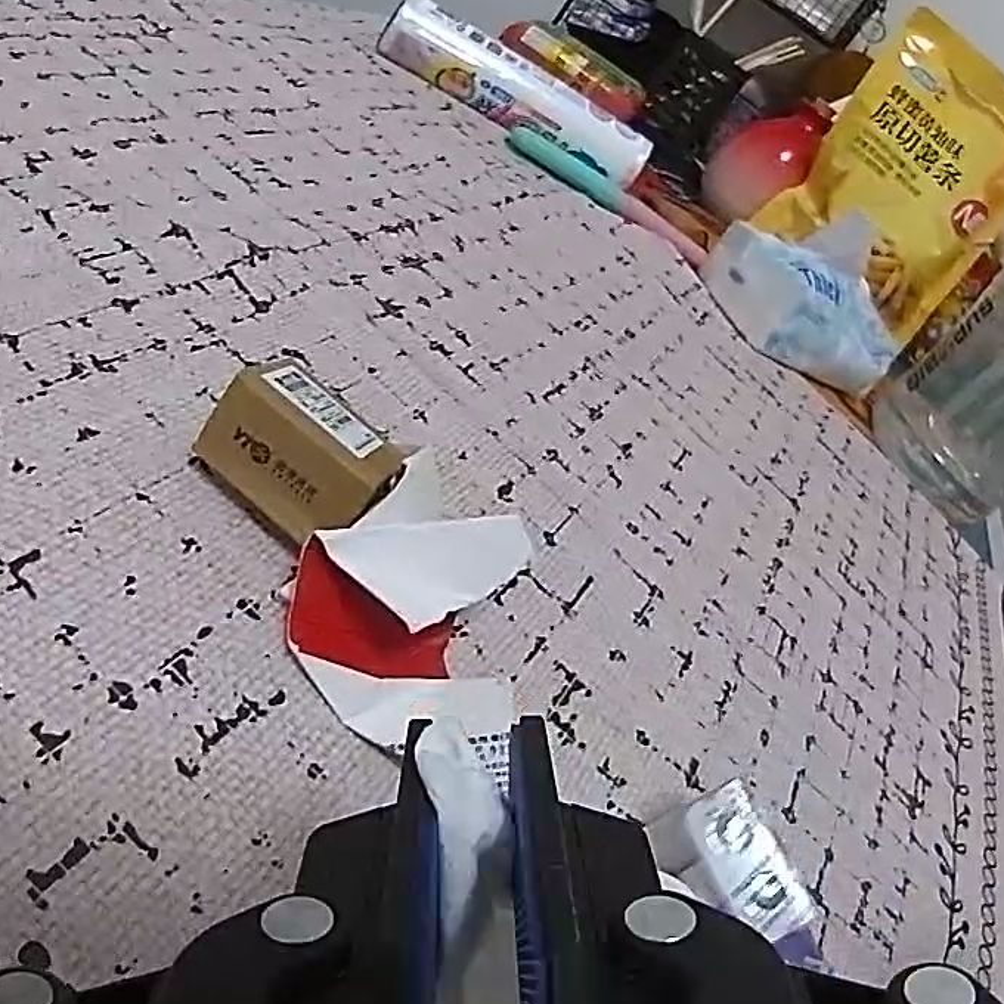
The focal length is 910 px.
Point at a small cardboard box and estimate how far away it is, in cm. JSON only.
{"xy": [284, 442], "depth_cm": 22.1}
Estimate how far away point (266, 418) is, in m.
0.221
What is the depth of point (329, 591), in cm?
21.3
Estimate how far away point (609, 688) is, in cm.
26.7
